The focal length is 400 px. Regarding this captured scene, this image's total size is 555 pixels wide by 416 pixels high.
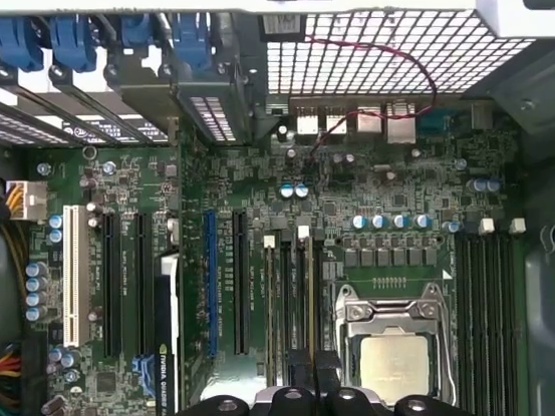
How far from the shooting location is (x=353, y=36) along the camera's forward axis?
0.488ft

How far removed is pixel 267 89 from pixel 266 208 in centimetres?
7.6

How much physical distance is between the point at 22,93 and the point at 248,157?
13.0 centimetres

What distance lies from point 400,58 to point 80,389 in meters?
0.266

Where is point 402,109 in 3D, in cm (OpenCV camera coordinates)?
(7.4, -5.8, 23.3)

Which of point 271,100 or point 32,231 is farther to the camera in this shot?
point 32,231

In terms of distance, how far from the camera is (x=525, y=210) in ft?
0.839

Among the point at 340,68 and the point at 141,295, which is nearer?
the point at 340,68

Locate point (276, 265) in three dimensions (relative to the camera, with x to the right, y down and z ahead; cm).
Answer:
(-0.1, 3.6, 25.3)

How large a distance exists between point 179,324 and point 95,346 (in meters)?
0.102

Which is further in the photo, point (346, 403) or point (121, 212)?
point (121, 212)

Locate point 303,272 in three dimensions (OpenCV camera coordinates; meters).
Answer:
(0.017, 0.041, 0.253)

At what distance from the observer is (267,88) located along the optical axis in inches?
8.43

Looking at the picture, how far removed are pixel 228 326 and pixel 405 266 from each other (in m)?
0.121

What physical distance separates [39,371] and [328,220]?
0.199 metres

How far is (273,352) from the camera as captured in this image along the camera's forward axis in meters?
0.250

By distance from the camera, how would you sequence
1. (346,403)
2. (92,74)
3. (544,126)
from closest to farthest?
(346,403) < (92,74) < (544,126)

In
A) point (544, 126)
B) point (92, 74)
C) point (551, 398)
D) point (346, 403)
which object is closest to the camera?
point (346, 403)

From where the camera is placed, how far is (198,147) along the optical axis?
219 mm

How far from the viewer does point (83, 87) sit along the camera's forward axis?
15.7cm

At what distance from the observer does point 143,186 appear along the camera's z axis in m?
0.258

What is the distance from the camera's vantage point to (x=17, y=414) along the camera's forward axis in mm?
226

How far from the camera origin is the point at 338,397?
0.108m
